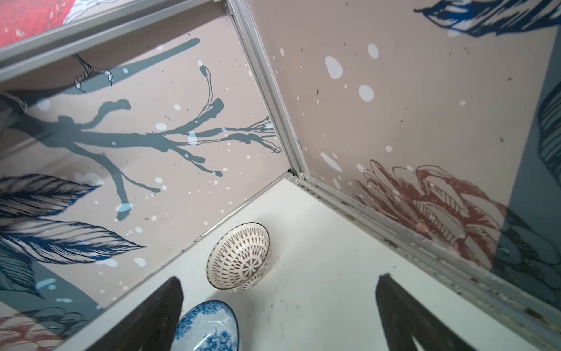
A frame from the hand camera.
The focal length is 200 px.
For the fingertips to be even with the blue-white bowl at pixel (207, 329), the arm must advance 93 millimeters.
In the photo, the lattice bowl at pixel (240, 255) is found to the left of the gripper.
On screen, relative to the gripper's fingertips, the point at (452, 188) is higher.
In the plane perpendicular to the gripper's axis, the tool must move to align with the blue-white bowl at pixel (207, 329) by 99 millimeters left and 220 millimeters down.
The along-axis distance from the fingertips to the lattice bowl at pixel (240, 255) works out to 200 millimeters.
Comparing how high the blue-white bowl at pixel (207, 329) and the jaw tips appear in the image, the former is lower.
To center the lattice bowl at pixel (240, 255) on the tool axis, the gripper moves 69 millimeters left and 203 millimeters down.
